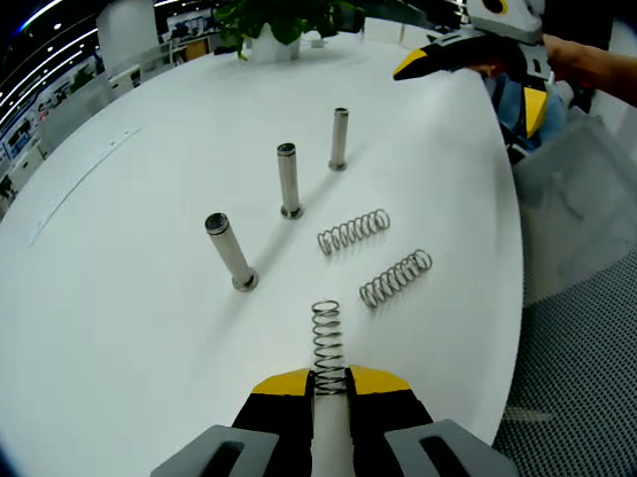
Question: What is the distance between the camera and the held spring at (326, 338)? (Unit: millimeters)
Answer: 130

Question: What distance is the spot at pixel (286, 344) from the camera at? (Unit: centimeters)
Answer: 12.7

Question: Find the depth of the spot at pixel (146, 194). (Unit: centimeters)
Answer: 20.6

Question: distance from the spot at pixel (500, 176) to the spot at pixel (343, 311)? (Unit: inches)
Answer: 10.6

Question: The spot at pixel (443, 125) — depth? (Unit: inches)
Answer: 12.0

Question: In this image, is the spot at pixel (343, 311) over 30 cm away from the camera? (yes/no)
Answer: no

